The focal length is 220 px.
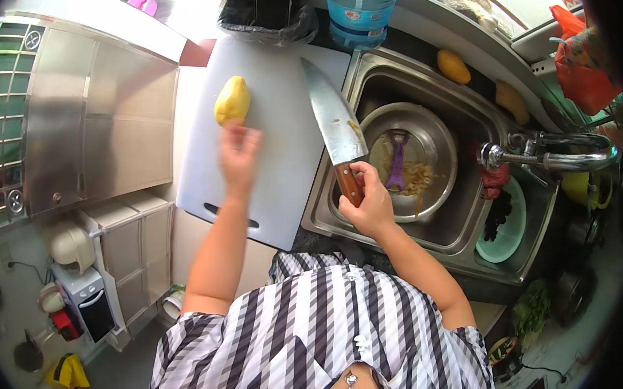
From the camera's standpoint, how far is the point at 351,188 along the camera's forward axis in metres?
0.381

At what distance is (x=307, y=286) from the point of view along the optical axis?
246 millimetres

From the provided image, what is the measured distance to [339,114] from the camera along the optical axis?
1.318ft

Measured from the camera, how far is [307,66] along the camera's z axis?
1.332 feet

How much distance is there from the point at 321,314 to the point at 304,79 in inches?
16.19

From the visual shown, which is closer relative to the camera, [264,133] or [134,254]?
[264,133]

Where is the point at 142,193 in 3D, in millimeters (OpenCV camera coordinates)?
(-1066, -4, 1124)

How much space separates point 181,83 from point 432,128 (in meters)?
1.543

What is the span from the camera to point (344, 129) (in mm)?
400

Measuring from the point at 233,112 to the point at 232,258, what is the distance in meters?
0.262

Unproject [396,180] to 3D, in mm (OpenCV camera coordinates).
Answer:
(262, -43, 650)

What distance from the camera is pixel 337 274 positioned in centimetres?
28.7

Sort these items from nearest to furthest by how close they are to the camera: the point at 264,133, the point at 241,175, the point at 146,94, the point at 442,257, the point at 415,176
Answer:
the point at 241,175 → the point at 264,133 → the point at 442,257 → the point at 415,176 → the point at 146,94

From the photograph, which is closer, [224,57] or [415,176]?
[224,57]

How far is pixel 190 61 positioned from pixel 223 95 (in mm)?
1288

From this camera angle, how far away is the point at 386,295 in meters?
0.250

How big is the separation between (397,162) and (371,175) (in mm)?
338

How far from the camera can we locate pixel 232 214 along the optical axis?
1.110 feet

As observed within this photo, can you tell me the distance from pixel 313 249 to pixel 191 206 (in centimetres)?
30.6

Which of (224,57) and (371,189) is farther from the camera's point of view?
(224,57)

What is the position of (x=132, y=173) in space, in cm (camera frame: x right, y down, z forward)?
(-102.7, -12.2, 97.9)

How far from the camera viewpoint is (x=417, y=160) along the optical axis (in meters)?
0.654

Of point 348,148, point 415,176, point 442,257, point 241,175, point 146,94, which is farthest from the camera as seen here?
point 146,94
